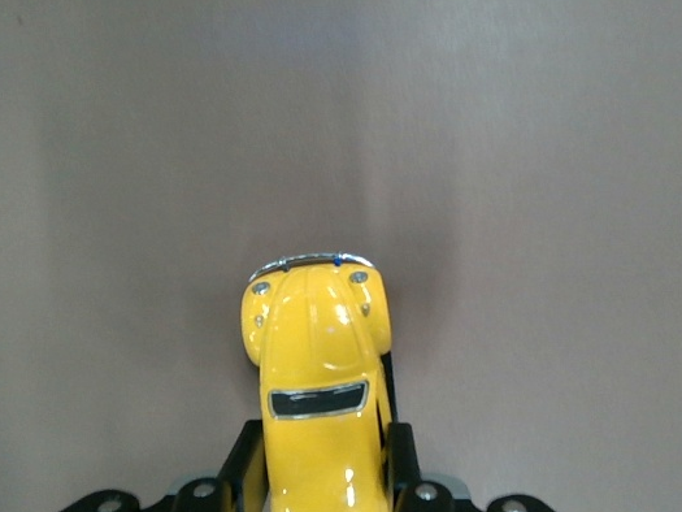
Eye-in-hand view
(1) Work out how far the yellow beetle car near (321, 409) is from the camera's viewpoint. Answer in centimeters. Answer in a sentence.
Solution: From the viewpoint of this photo, the yellow beetle car near (321, 409) is 14.2 cm away.
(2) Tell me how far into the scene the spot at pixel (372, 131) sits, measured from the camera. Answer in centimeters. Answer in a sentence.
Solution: From the lens, the spot at pixel (372, 131) is about 16.7 cm away.
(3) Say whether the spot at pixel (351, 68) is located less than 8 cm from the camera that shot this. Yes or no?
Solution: No
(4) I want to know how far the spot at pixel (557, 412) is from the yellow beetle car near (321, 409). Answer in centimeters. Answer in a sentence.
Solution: As the crow flies, the spot at pixel (557, 412) to the yellow beetle car near (321, 409) is 8.8 cm.
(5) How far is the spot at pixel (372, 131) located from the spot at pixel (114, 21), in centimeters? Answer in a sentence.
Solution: The vector from the spot at pixel (372, 131) to the spot at pixel (114, 21) has a length of 9.2 cm.
